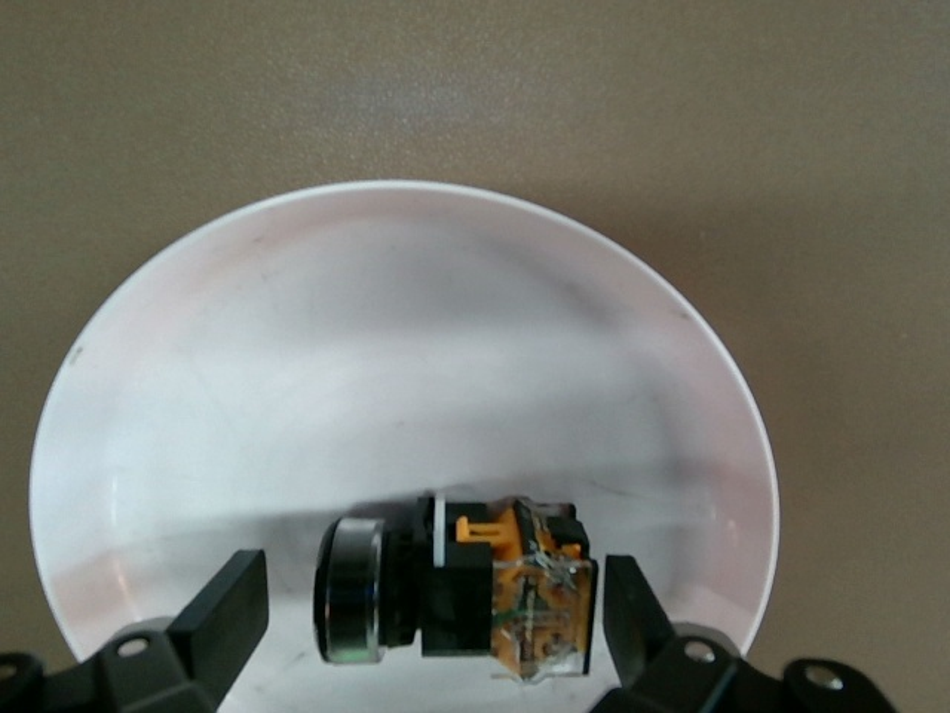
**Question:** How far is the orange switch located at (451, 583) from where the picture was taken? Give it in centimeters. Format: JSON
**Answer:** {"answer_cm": 13.3}

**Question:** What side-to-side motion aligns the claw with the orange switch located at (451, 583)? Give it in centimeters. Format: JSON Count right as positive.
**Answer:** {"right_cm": 0.4}

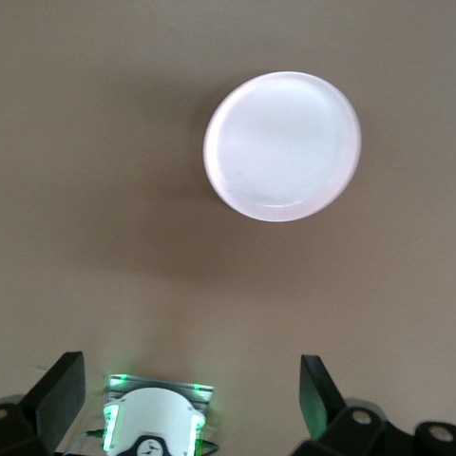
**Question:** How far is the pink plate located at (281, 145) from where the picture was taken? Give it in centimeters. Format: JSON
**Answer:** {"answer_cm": 45.7}

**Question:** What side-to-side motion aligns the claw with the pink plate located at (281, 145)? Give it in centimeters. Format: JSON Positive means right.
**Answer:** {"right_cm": 9.1}

